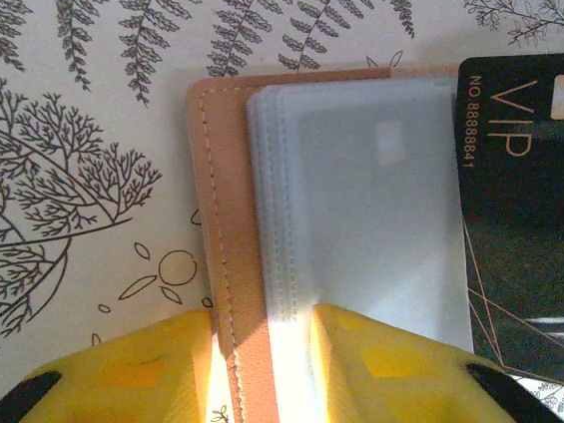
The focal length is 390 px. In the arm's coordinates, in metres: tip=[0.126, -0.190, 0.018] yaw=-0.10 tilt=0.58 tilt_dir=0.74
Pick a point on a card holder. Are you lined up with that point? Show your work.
Card holder: pixel (226, 243)
Spot straight below the gripper: (261, 326)
Gap right in the image ≈ -0.009 m
Gap up in the image ≈ 0.020 m
Image right, in the arm's axes = (cos(yaw), sin(yaw)) = (cos(-0.10), sin(-0.10)) = (0.995, -0.100)
Image up, in the arm's axes = (-sin(yaw), cos(yaw)) = (0.100, 0.995)
Move = gap right × image right + gap up × image up = -0.009 × (0.995, -0.100) + 0.020 × (0.100, 0.995) = (-0.007, 0.021) m
New position = tip + move = (0.126, -0.190) + (-0.007, 0.021) = (0.119, -0.169) m
Distance to move = √((-0.007)² + 0.021²) = 0.022 m
Lined up (within 0.02 m)? 0.022 ≥ 0.02, so no
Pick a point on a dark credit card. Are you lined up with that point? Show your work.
Dark credit card: pixel (509, 243)
Spot straight below the gripper: (261, 326)
Gap right in the image ≈ 0.065 m
Gap up in the image ≈ 0.017 m
Image right, in the arm's axes = (cos(yaw), sin(yaw)) = (cos(-0.10), sin(-0.10)) = (0.995, -0.100)
Image up, in the arm's axes = (-sin(yaw), cos(yaw)) = (0.100, 0.995)
Move = gap right × image right + gap up × image up = 0.065 × (0.995, -0.100) + 0.017 × (0.100, 0.995) = (0.066, 0.010) m
New position = tip + move = (0.126, -0.190) + (0.066, 0.010) = (0.192, -0.180) m
Distance to move = √(0.066² + 0.010²) = 0.067 m
Lined up (within 0.02 m)? 0.067 ≥ 0.02, so no
